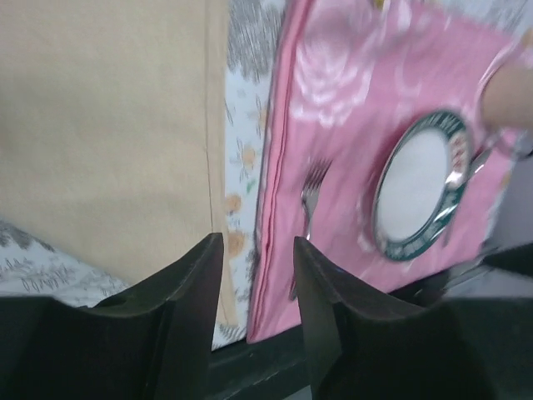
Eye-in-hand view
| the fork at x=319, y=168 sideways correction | 5.8 centimetres right |
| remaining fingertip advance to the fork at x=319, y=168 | 14.8 centimetres |
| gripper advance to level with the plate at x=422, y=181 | 21.7 centimetres |
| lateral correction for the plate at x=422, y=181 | right |
